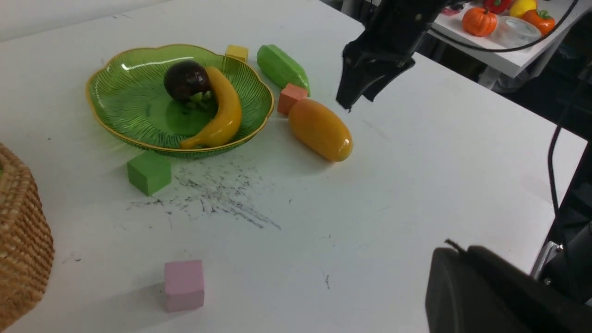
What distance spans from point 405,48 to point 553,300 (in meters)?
0.410

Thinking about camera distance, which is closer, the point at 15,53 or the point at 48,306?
the point at 48,306

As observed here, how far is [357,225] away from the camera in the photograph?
1.683 feet

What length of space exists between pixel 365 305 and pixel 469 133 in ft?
1.314

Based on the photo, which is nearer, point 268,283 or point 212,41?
point 268,283

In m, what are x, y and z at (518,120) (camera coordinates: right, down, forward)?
(0.403, -0.095, 0.774)

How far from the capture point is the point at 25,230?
0.321 meters

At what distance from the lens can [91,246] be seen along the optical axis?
1.381ft

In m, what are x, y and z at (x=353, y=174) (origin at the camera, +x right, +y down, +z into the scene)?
(0.075, 0.003, 0.576)

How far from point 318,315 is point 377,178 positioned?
22.5 cm

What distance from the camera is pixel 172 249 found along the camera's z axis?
43.8 centimetres

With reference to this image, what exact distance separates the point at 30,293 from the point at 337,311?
0.916 ft

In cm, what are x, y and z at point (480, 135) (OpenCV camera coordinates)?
(30.7, -6.2, 71.1)

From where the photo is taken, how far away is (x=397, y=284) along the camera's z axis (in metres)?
0.463

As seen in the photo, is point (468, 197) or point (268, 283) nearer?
point (268, 283)

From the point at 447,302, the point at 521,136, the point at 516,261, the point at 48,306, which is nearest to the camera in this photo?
the point at 447,302

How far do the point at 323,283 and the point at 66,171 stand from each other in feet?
1.041

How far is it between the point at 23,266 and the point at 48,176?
17.8 centimetres

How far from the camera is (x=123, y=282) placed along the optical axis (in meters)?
0.402

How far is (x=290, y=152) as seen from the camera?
1.904ft

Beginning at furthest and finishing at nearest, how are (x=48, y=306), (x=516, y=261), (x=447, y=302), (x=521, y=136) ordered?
(x=521, y=136) → (x=516, y=261) → (x=48, y=306) → (x=447, y=302)

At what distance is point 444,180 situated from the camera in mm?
605

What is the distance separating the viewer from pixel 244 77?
25.34 inches
